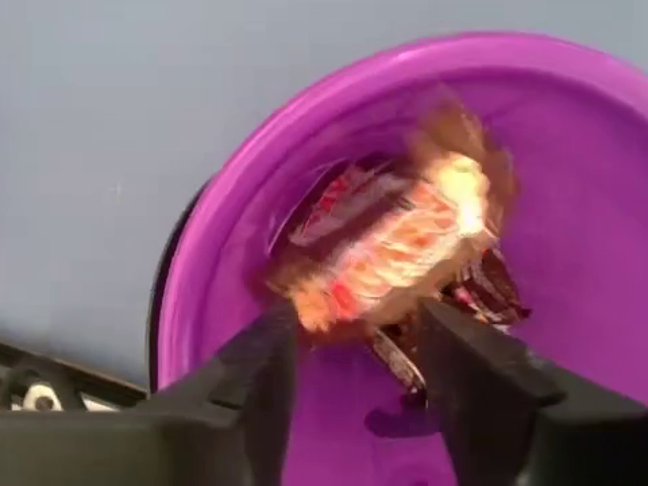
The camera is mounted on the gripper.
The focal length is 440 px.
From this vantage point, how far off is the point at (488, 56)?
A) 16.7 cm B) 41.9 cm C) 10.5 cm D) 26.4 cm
C
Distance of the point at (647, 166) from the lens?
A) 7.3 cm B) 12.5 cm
B
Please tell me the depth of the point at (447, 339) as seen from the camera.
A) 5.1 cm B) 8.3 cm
B
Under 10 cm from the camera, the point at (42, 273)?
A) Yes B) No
B
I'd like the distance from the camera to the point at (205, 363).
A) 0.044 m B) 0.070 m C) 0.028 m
B
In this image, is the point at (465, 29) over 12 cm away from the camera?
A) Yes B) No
A
